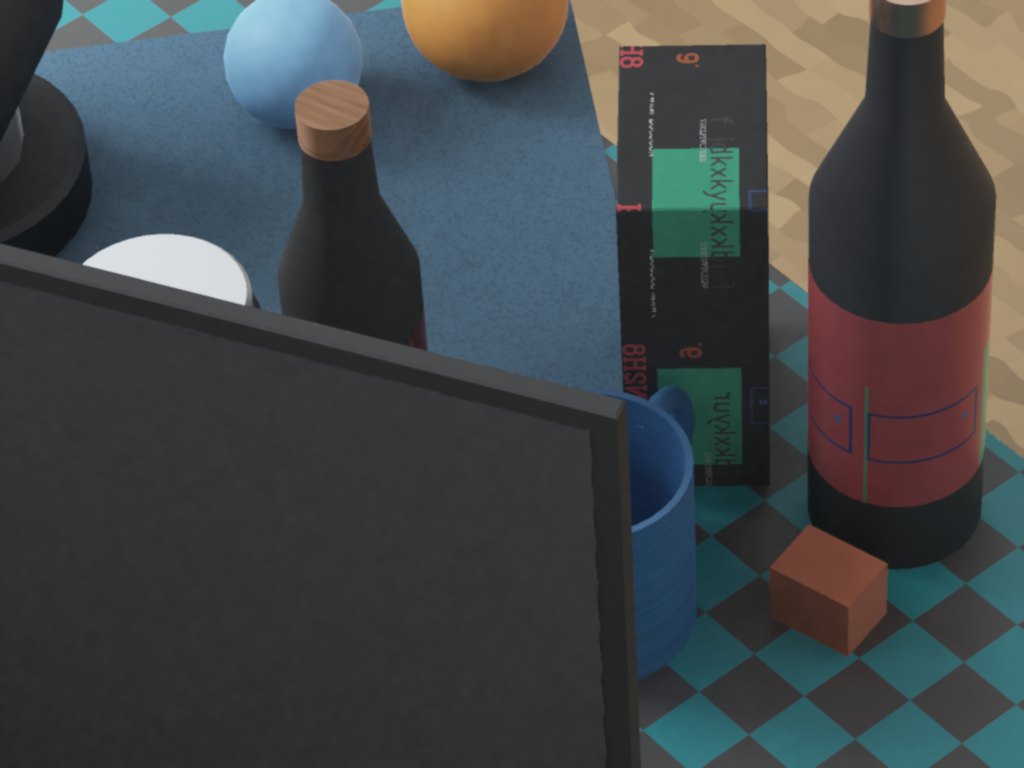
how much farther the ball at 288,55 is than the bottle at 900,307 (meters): 0.28
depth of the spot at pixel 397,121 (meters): 2.07
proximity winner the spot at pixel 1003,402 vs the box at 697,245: box at 697,245
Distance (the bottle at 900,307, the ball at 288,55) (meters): 0.40
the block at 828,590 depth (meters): 1.81
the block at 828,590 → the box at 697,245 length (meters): 0.16
